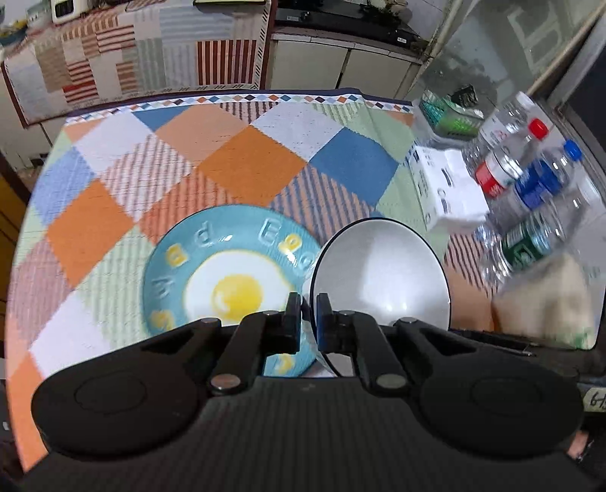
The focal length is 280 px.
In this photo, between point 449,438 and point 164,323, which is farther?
point 164,323

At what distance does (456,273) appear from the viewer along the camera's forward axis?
0.37 meters

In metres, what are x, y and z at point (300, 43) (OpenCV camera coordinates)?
(-0.028, -0.812, 1.009)

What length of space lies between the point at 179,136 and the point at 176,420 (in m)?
0.45

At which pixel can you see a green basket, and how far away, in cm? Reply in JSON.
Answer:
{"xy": [447, 113], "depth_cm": 40.3}

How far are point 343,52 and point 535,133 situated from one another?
105.3 centimetres

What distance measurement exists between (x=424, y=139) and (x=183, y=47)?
1.03 metres

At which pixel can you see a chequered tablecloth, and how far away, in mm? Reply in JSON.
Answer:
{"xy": [235, 159], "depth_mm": 403}

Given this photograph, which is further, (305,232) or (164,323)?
(305,232)

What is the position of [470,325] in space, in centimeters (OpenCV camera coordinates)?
(23.1, 13.0, 33.7)

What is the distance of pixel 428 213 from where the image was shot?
393 mm

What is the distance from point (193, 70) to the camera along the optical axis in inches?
39.94

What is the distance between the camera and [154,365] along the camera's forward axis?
0.198ft

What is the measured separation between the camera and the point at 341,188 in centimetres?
41.0

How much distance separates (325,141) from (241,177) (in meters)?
0.16

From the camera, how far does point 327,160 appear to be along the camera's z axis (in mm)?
432

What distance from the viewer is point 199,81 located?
3.517 ft

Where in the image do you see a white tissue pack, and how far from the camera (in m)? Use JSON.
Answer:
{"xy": [447, 189], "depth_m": 0.378}

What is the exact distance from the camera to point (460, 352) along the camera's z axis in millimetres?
74
